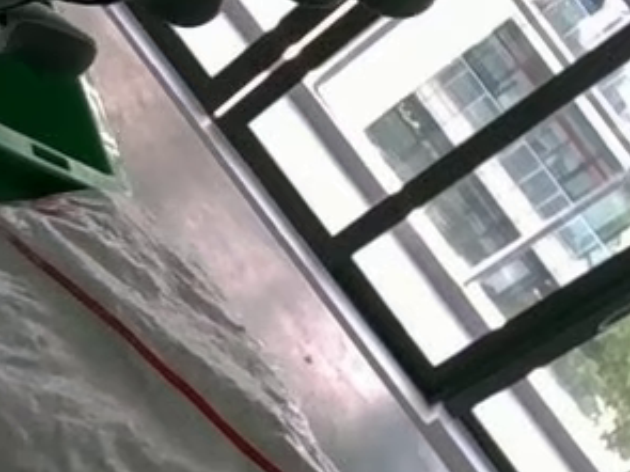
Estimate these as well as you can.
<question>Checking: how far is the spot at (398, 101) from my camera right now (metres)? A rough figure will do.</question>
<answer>around 3.1 meters</answer>
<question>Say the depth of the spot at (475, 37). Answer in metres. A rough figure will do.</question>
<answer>around 3.0 meters</answer>
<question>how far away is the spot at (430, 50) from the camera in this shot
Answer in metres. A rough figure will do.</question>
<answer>around 3.0 meters</answer>
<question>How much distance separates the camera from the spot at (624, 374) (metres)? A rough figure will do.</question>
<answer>around 3.1 meters</answer>
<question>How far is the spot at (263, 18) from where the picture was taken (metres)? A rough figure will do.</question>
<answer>around 3.1 meters</answer>
